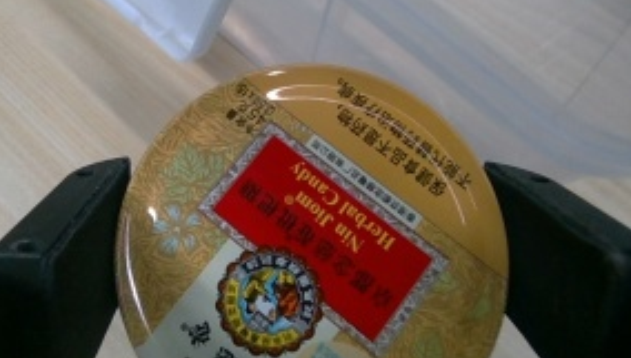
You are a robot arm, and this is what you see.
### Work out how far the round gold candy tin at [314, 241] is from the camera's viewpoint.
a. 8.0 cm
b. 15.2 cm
a.

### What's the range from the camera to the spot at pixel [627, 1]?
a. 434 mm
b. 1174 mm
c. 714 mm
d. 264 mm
d.

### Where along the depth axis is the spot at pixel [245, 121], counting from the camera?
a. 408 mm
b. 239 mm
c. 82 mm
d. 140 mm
c.

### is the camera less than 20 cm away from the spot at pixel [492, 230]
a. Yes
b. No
a.

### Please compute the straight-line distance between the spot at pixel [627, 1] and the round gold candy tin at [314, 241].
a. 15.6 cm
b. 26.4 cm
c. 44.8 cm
b.

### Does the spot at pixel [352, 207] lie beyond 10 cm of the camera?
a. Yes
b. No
b.

